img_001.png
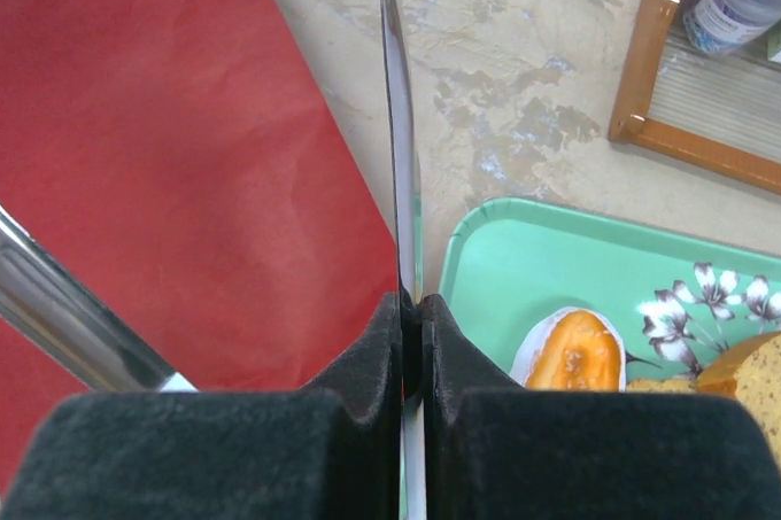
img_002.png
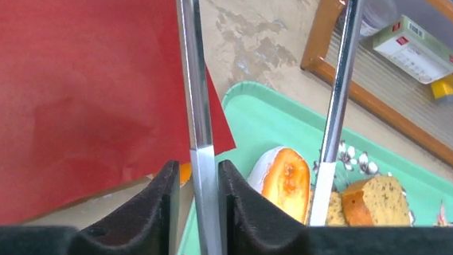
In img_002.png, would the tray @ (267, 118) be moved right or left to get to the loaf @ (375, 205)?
right
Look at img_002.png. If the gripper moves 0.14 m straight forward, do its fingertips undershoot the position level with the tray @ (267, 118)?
yep
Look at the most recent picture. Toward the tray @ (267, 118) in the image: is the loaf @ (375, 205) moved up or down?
up
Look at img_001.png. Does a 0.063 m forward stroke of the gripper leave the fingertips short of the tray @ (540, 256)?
yep
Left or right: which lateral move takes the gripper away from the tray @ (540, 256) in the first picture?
left
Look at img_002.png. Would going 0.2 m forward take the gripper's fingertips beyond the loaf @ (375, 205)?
yep
